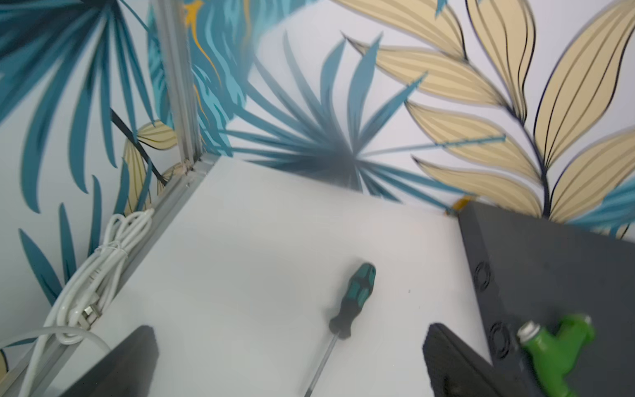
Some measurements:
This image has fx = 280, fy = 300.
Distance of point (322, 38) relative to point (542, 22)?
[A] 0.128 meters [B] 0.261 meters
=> [B] 0.261 meters
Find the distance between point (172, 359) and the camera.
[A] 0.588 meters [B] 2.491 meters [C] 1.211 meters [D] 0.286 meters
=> [D] 0.286 meters
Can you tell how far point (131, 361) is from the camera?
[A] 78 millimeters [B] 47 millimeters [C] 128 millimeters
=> [A] 78 millimeters
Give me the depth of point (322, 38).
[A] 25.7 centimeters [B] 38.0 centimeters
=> [B] 38.0 centimeters
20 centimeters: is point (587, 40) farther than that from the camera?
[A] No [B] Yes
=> [B] Yes
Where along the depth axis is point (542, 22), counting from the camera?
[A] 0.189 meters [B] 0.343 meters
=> [B] 0.343 meters
